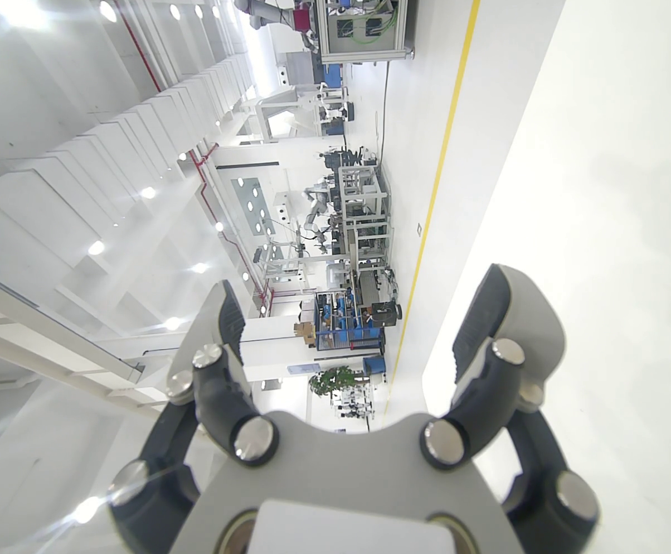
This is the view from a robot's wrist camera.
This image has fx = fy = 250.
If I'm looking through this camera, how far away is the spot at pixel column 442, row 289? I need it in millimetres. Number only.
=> 2278
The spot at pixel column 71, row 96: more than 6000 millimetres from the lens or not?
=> No
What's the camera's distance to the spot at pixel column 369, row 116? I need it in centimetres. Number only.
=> 420.9
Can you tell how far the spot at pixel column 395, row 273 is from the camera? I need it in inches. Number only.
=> 166.6
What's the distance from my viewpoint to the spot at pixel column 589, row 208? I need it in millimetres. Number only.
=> 202
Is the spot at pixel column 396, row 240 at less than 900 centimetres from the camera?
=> Yes
